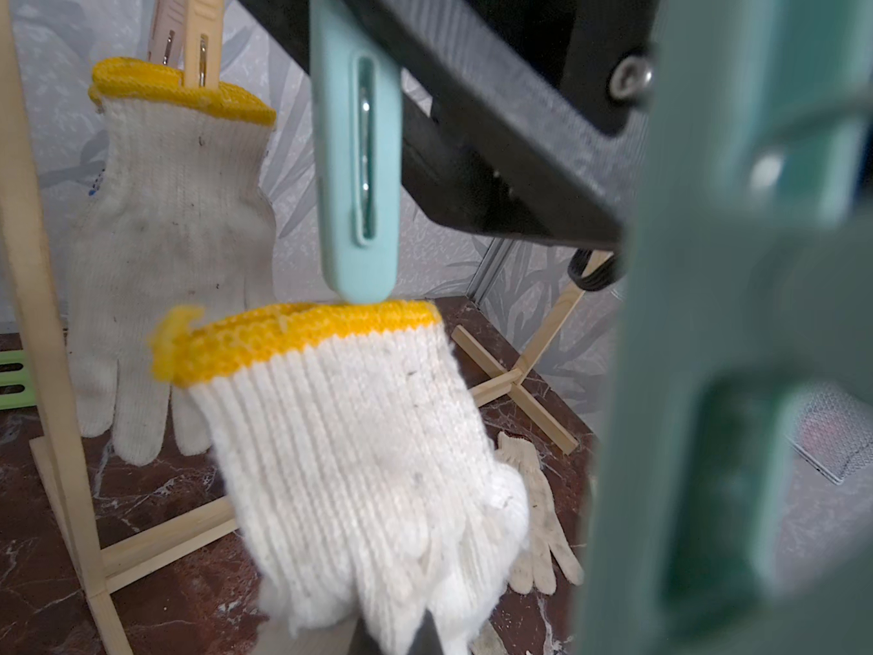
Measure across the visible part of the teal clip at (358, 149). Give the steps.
Real size ~ 1.5 cm
Opposite edges: (315, 152), (401, 148)
Size in the image = sqrt((401 - 315)**2 + (152 - 148)**2) = 86 px
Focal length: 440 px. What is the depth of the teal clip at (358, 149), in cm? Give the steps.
Depth = focal length * real size / size in the image = 440 * 1.5 / 86 = 7.7 cm
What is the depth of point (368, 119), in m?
0.075
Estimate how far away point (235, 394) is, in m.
0.082
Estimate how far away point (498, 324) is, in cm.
95.8
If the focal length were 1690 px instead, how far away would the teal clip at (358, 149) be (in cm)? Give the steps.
Depth = focal length * real size / size in the image = 1690 * 1.5 / 86 = 29.5 cm
